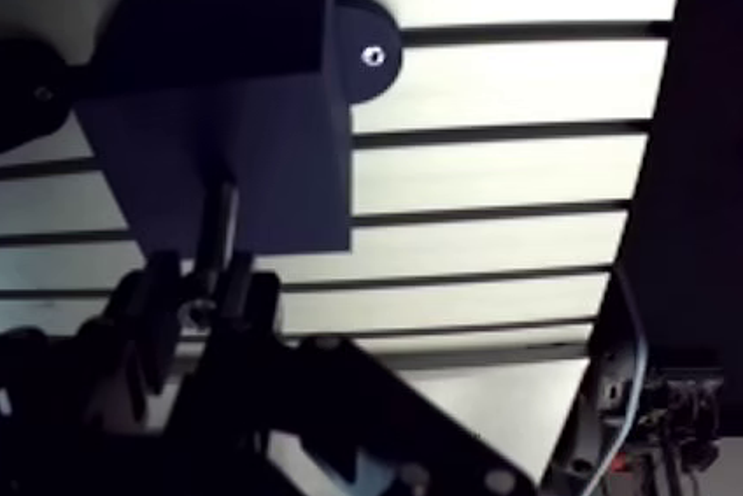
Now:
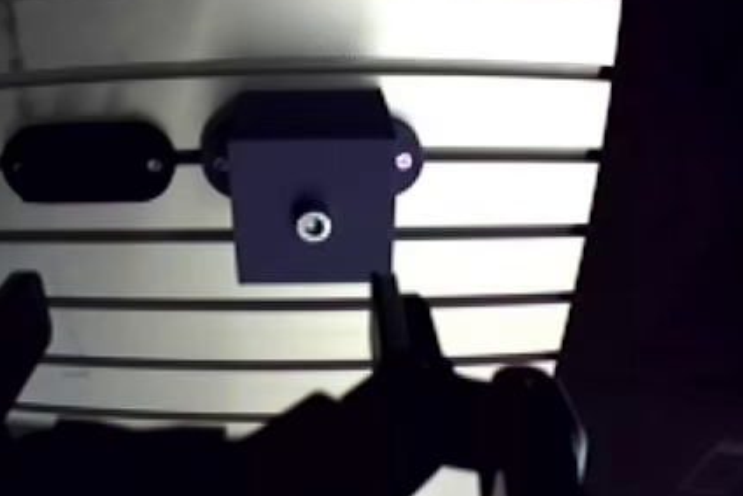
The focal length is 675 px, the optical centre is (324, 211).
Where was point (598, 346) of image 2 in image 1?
[677, 147]
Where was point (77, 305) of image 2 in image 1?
[19, 243]
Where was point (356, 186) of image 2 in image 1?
[273, 139]
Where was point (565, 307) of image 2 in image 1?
[625, 212]
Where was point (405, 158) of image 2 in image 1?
[375, 52]
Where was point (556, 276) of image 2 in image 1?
[609, 182]
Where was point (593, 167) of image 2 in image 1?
[660, 44]
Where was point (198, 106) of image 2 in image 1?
[85, 7]
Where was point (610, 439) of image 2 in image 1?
[690, 243]
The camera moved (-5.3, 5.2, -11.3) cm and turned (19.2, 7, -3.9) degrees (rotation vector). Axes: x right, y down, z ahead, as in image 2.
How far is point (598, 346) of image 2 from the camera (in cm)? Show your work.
Match in image 1: (677, 147)
Lens distortion: too large to triangulate
Estimated depth ≈ 165.4 cm
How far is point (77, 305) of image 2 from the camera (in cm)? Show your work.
Match in image 1: (19, 243)
Lens distortion: too large to triangulate
Estimated depth ≈ 41.8 cm
